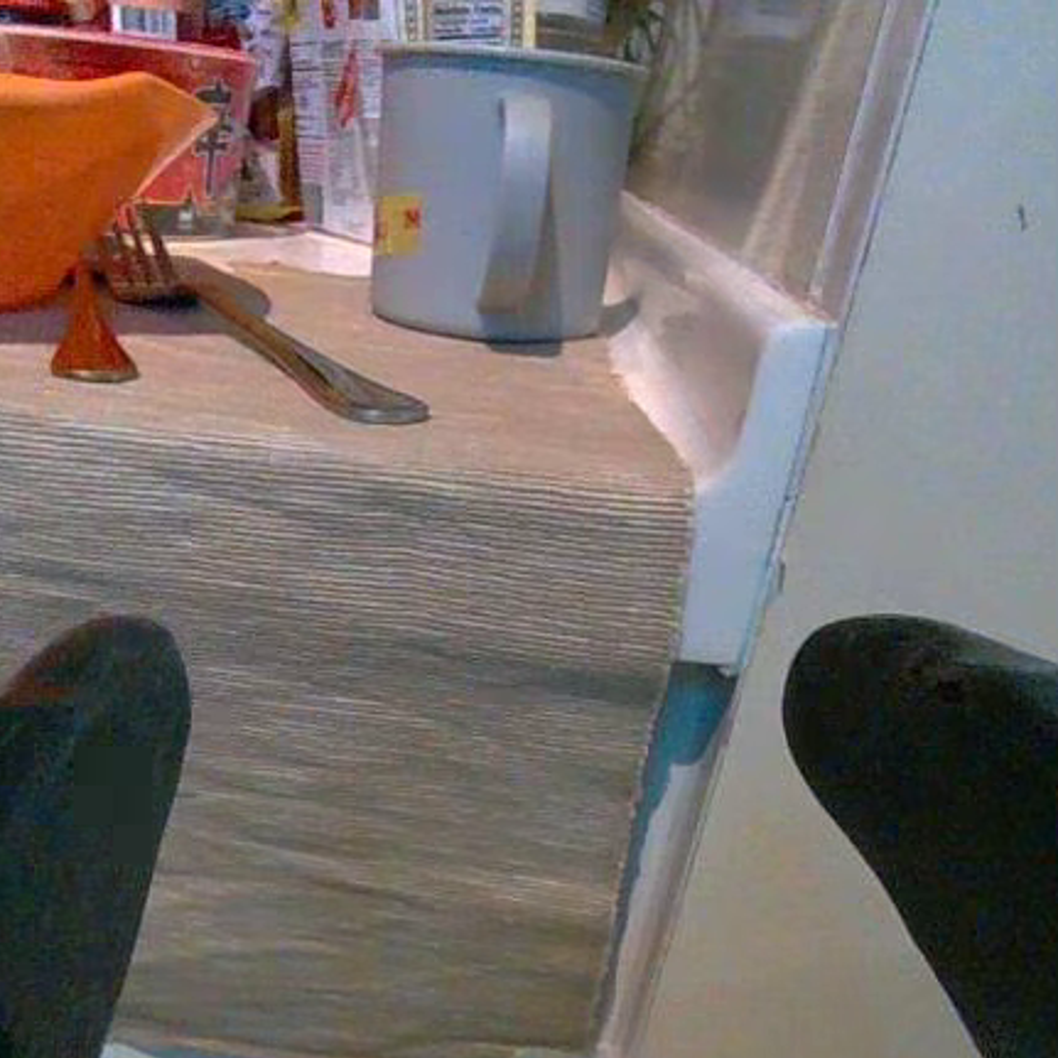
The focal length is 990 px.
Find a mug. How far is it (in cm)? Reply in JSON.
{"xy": [501, 141], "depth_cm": 26.5}
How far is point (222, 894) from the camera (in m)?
0.236
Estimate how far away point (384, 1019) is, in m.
0.251
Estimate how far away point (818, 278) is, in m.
0.173
